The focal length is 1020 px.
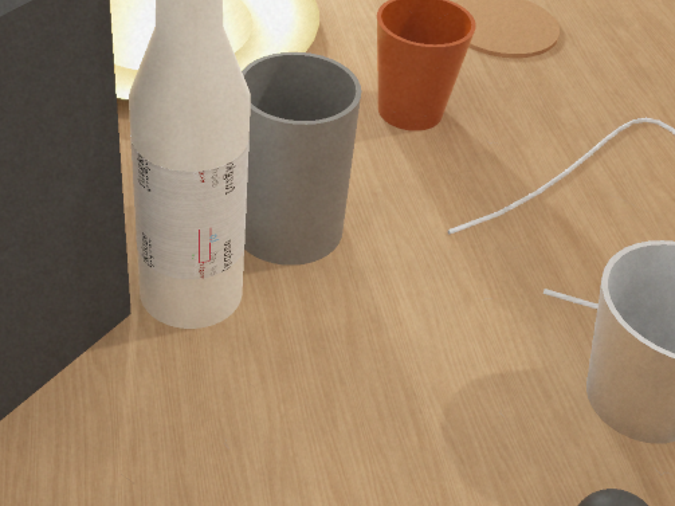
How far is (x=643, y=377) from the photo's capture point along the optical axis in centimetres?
50.5

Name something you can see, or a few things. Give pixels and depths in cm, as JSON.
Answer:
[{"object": "bottle", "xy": [189, 132], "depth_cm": 47.5}, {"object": "coaster", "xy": [510, 26], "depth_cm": 82.9}, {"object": "cup", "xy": [418, 66], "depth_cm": 67.6}, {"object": "mug", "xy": [298, 156], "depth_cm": 55.6}]

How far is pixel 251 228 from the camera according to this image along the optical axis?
0.60 meters

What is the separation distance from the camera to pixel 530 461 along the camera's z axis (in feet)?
1.74

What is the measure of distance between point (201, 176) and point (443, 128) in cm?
27.8

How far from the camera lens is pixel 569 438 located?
0.54 m

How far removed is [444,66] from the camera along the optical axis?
2.230ft

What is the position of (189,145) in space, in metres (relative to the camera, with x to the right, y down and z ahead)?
(-0.070, -0.051, 0.480)

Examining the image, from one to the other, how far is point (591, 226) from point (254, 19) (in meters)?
0.32

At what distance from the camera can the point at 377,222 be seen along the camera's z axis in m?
0.65

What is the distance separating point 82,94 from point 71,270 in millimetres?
100

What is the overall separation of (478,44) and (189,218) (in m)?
0.38

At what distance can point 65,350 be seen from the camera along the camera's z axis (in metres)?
0.53

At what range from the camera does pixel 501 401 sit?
555mm

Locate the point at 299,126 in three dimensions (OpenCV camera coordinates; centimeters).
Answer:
(-2.0, -6.7, 54.2)
